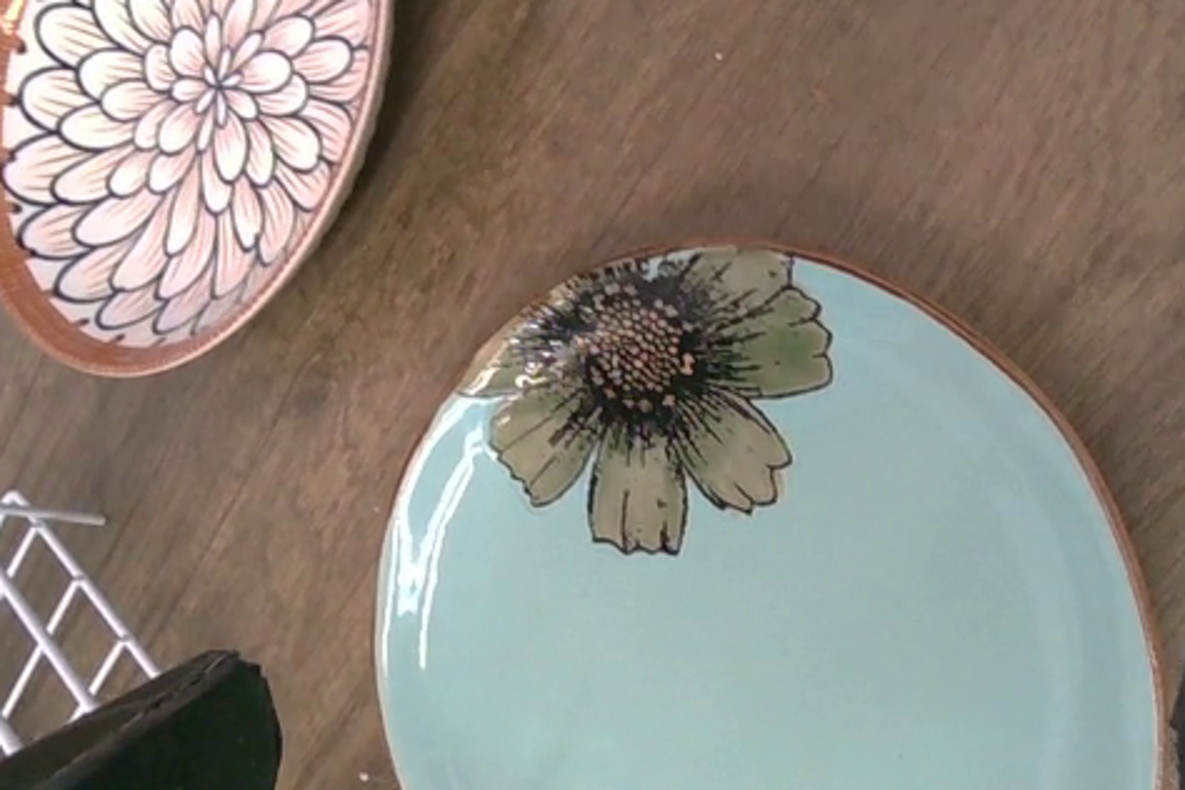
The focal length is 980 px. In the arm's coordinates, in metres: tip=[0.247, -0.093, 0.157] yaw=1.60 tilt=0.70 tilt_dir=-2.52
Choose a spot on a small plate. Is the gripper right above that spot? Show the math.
Small plate: pixel (766, 646)
Going straight down, the gripper lands at: (984, 587)
Offset right in the image ≈ -0.054 m
Offset up in the image ≈ -0.017 m
Image right, in the arm's axes = (cos(yaw), sin(yaw)) = (cos(1.60), sin(1.60)) = (-0.029, 1.000)
Image up, in the arm's axes = (-sin(yaw), cos(yaw)) = (-1.000, -0.029)
Move = offset right · image right + offset up · image up = -0.054 · (-0.029, 1.000) + (-0.017) · (-1.000, -0.029) = (0.019, -0.054) m
Goal = tip + move = (0.247, -0.093) + (0.019, -0.054) = (0.266, -0.147) m
Length of the move = √(0.019² + (-0.054)²) = 0.057 m
Lined up (within 0.02 m)? 0.057 ≥ 0.02, so no
